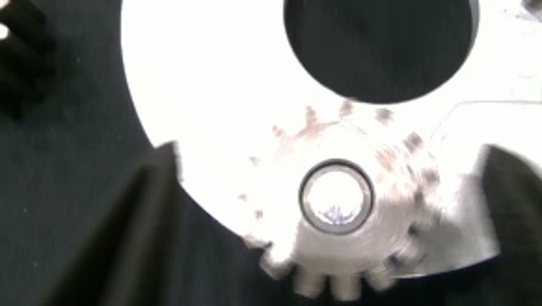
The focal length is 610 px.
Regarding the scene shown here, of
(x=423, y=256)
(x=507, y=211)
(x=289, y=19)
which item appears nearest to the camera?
(x=507, y=211)

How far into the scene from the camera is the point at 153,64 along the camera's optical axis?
161mm

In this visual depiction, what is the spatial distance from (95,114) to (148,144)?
0.02 m

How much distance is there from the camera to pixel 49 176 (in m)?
0.17

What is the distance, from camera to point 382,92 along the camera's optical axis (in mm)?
164

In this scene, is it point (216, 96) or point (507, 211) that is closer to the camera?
point (507, 211)

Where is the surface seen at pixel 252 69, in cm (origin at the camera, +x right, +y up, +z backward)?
(-0.5, 2.1, -15.9)

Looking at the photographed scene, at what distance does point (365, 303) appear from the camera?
154mm

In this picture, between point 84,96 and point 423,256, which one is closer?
point 423,256

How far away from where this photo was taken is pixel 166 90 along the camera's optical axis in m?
0.16

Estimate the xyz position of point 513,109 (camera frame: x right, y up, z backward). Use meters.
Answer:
(0.062, 0.011, -0.153)

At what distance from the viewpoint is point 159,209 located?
10.3cm

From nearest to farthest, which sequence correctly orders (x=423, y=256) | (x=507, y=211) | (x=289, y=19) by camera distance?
(x=507, y=211), (x=423, y=256), (x=289, y=19)

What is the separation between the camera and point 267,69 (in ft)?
0.52

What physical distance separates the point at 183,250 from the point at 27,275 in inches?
1.68

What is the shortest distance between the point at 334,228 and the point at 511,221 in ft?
0.11

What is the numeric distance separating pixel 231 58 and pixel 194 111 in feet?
0.06

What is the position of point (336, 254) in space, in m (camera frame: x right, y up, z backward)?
(0.013, -0.020, -0.118)

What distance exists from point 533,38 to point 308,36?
0.193ft

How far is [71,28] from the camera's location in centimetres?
17.3

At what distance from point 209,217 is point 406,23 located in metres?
0.07

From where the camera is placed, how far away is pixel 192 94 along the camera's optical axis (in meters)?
0.16

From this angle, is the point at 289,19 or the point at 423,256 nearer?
the point at 423,256
